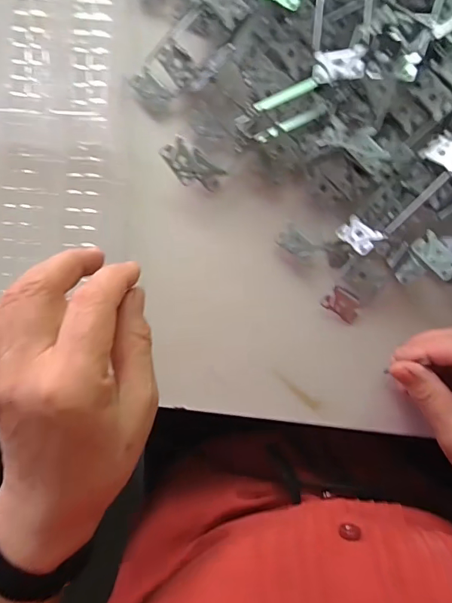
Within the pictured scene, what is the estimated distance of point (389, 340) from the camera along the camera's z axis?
0.355 meters

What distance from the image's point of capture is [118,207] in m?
0.357

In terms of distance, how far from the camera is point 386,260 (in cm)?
35.6

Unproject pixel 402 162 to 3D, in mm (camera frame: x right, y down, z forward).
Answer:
(140, -110, 337)

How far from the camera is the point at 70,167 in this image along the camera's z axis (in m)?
0.355

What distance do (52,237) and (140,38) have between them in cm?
17.9

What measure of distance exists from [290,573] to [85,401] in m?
0.138

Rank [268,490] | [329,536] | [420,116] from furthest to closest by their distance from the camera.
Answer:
[268,490]
[420,116]
[329,536]

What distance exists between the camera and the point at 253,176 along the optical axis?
0.352 meters

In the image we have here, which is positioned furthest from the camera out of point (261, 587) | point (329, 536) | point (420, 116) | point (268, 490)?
point (268, 490)

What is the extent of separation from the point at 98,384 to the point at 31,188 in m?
0.218

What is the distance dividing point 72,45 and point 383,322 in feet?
1.130

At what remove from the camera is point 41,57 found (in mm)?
355

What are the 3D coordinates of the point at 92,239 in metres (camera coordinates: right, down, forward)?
(-0.109, -0.051, 0.356)

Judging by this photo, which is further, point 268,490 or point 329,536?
point 268,490

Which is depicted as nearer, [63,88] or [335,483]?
[63,88]

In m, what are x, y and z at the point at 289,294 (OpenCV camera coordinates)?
(0.052, -0.006, 0.360)

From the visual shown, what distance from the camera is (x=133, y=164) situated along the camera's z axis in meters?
0.355

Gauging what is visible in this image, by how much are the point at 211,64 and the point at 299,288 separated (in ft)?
0.624

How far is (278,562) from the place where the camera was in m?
0.236

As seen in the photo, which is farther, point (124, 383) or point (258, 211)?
point (258, 211)

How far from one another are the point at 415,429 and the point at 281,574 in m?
0.172

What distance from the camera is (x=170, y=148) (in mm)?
329
